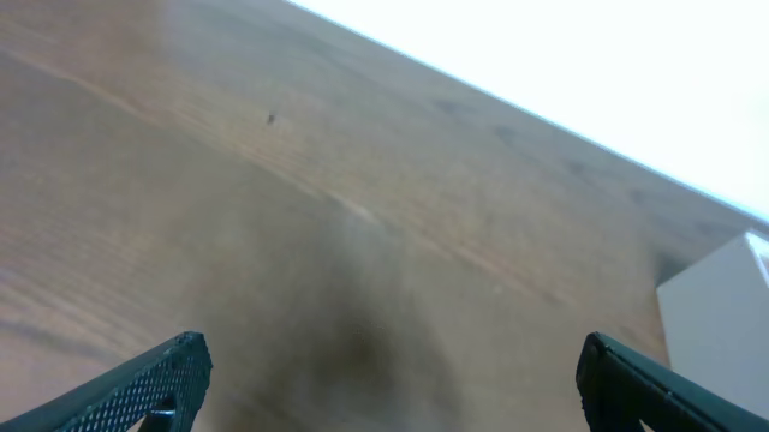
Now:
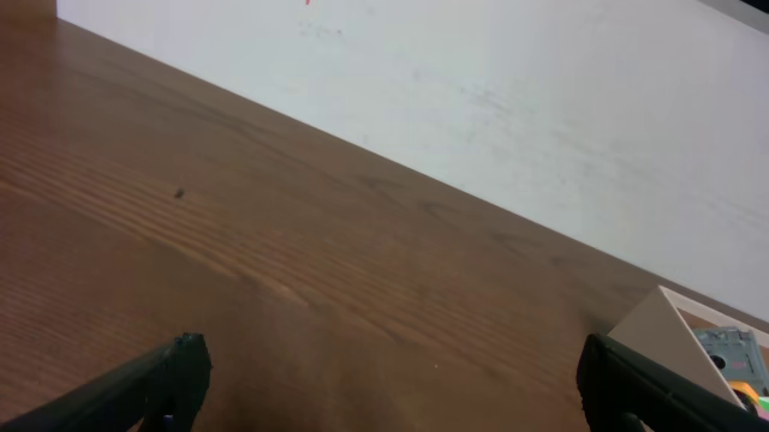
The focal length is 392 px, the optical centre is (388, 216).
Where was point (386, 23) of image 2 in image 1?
out of view
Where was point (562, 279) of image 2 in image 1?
[638, 215]
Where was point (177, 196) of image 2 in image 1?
[269, 121]
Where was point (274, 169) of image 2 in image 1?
[352, 94]
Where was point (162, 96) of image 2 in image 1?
[247, 18]
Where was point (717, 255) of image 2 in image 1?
out of view
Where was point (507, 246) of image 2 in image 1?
[583, 178]
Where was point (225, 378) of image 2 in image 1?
[316, 284]
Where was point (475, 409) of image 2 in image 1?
[530, 330]
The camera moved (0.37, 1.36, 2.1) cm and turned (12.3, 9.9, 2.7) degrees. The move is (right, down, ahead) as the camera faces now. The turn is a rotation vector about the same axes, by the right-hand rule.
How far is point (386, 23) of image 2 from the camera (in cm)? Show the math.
In image 1: out of view, so can't triangulate
Depth by eye: about 51.6 cm
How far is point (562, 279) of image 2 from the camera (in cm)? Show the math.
In image 1: (638, 215)
Lens distortion: small
Without the rotation = (638, 215) rotated by (-12.3, -9.9, -2.7) degrees = (556, 287)
Shift in y = 287 - 279 = 8 px, too small to triangulate
Depth by eye: about 51.8 cm
